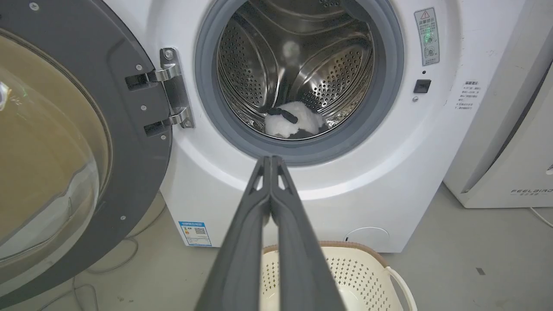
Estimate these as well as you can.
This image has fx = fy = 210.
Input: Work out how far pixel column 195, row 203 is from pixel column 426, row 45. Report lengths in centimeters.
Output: About 53.8 centimeters.
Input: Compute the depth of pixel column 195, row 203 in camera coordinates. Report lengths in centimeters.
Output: About 49.9 centimeters.
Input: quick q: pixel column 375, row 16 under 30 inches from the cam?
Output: Yes.
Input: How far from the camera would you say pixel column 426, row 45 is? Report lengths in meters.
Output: About 0.304 meters.
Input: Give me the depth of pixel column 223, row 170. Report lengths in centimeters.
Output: About 46.1 centimeters.
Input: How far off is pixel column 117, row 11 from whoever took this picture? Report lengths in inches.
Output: About 11.3 inches.
